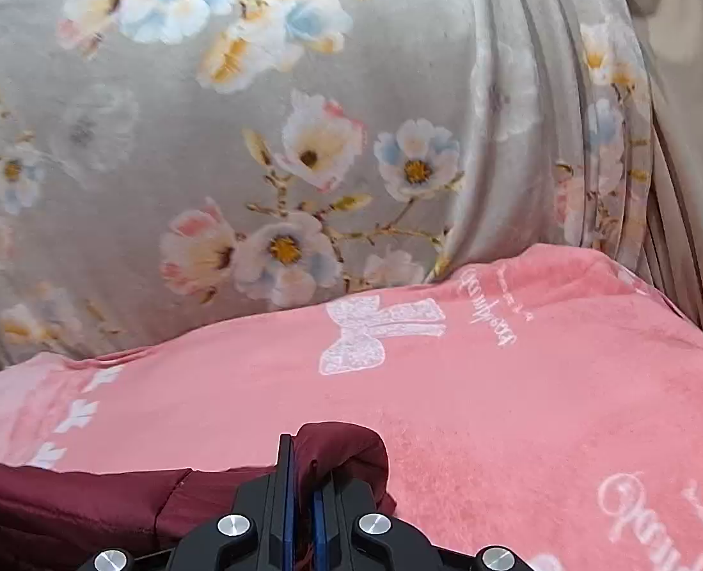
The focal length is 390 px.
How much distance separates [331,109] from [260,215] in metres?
0.246

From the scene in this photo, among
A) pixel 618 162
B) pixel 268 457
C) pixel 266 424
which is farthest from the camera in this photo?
pixel 618 162

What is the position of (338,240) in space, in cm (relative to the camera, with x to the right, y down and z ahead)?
(-2.6, -9.0, 79.9)

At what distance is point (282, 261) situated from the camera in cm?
80.3

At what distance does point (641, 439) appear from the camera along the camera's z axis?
0.982ft

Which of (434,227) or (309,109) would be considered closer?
(309,109)

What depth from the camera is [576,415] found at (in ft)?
1.219

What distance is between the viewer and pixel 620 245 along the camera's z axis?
28.38 inches

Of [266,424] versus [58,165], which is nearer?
[266,424]

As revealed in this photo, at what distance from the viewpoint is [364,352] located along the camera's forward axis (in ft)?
2.054

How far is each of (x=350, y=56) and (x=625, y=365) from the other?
0.664 metres

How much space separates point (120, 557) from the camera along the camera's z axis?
0.176 ft

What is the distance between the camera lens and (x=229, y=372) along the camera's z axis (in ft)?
2.148

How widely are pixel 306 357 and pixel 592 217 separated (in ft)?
2.153

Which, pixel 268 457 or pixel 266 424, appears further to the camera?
pixel 266 424

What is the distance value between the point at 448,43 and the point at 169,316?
32.13 inches

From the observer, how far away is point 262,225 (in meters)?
0.760

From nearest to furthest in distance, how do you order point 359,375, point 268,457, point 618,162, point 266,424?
point 268,457 < point 266,424 < point 359,375 < point 618,162

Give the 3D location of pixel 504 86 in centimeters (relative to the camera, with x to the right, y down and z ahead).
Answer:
(30.3, -39.6, 66.7)

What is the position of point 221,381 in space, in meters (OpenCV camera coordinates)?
(-0.221, 0.161, 0.638)

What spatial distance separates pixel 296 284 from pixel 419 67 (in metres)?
0.512

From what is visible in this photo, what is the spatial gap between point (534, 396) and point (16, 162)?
3.408 feet

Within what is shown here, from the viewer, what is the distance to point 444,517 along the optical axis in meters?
0.290
